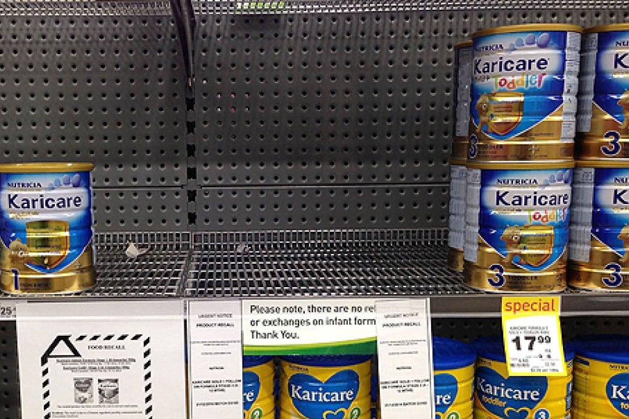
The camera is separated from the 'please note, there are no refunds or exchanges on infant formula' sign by 1.1 m.
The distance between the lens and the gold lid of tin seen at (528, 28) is 1.0 m.
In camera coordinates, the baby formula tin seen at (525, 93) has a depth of 1.1 m.
